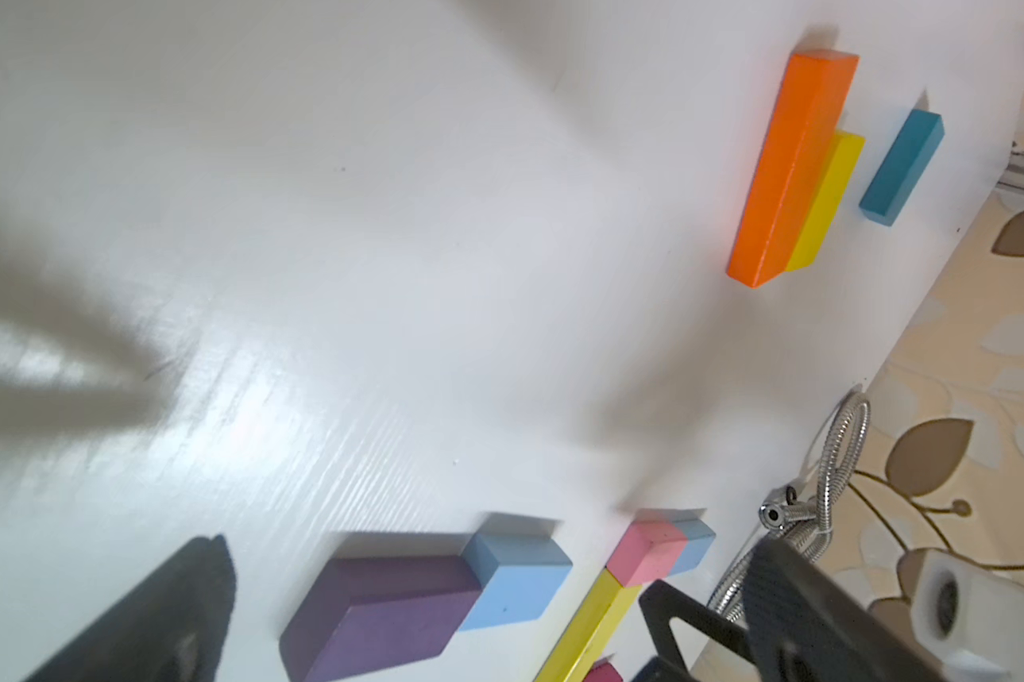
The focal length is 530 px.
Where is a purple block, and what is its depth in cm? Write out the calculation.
Location: (382, 612)
Edge pixels: (283, 631), (480, 585)
Apparent size = sqrt((480 - 283)**2 + (631 - 585)**2) = 202 px
Physical size ~ 6.3 cm
Distance from the camera = focal length * physical size / apparent size = 530 * 6.3 / 202 = 16.5 cm
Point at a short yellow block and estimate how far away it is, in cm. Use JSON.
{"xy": [610, 599], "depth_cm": 29.2}
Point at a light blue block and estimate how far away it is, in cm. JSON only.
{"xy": [519, 566], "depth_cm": 19.8}
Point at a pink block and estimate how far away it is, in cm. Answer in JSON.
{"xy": [647, 552], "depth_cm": 29.0}
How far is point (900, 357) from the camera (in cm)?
66.3
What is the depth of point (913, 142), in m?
0.307
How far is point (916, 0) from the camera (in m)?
0.250
